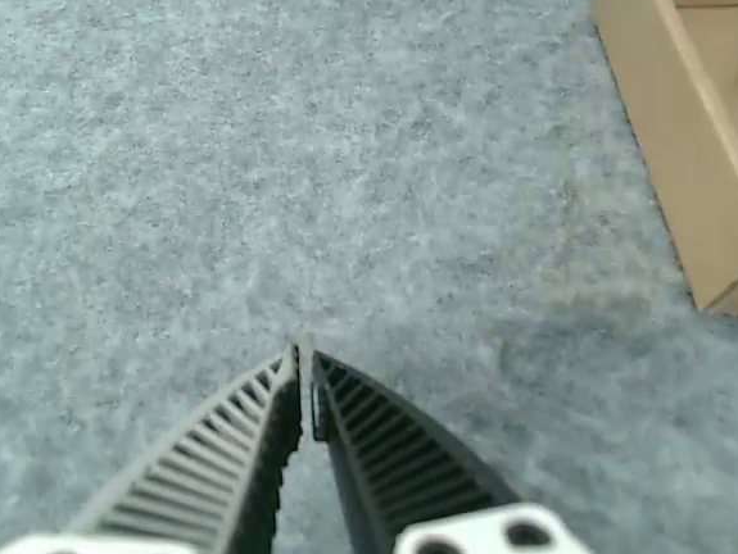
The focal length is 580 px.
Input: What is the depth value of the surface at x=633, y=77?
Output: About 20.8 cm.
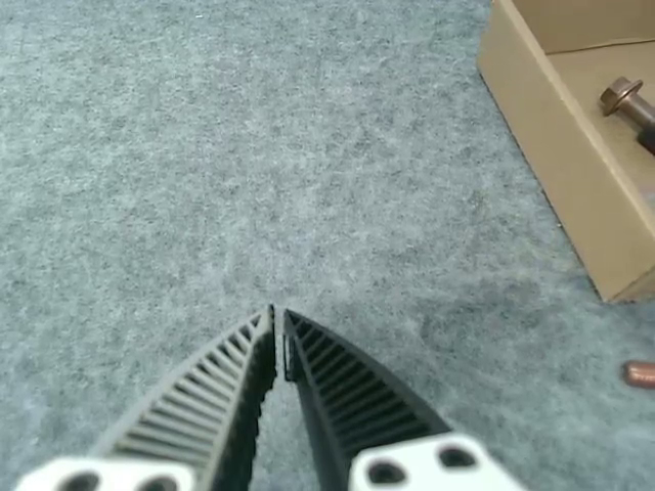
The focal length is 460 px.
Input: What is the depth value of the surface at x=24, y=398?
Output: About 17.2 cm.
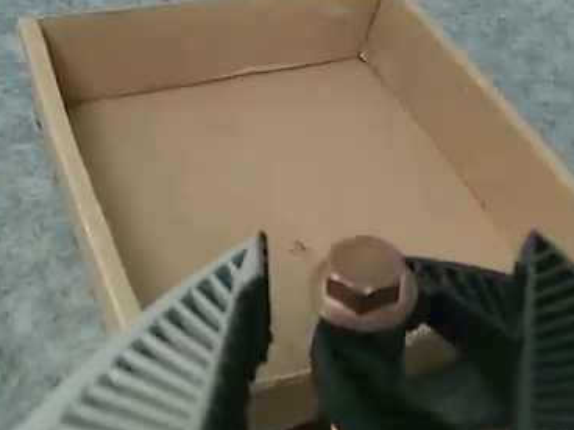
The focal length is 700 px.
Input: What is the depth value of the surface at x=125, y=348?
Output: About 10.0 cm.
